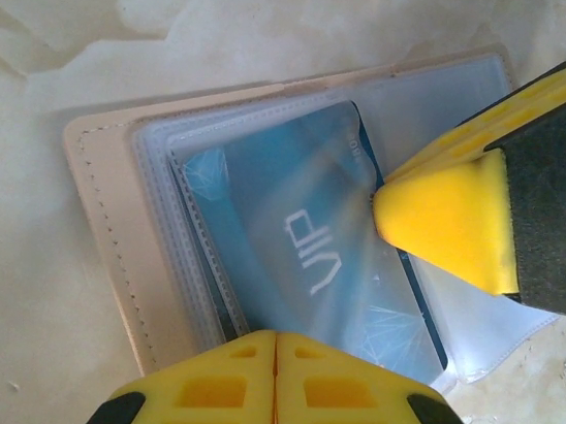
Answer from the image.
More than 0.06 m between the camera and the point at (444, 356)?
Yep

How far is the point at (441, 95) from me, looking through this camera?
0.145 m from the camera.

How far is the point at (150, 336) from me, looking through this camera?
About 0.094 m.

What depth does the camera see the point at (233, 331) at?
Close to 0.095 m.

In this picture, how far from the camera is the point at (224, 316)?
Depth: 0.095 m.

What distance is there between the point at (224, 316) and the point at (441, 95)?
Somewhere around 0.109 m.

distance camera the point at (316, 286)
The depth is 0.107 m.

